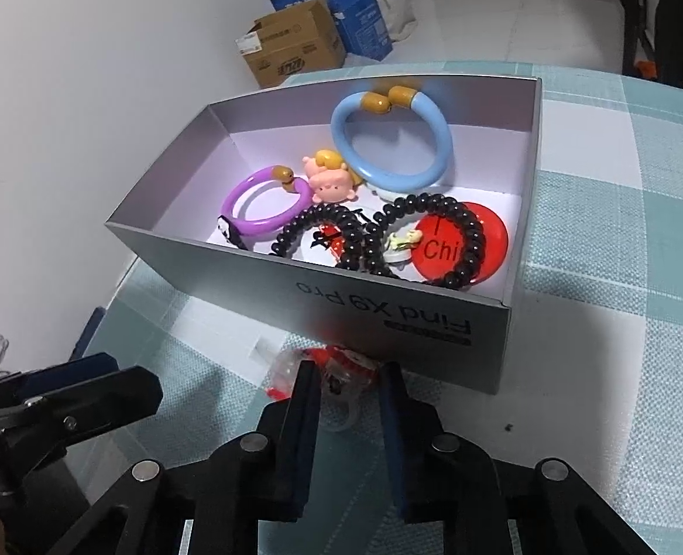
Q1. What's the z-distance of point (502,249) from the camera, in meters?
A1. 0.133m or so.

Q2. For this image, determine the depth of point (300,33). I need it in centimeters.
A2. Point (300,33) sits about 84.0cm away.

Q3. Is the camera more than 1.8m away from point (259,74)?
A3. Nope.

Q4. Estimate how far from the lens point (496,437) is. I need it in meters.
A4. The depth is 0.103m.

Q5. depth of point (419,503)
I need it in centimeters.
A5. It's roughly 6.3cm from the lens.

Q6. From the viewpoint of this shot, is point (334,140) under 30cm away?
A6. Yep.

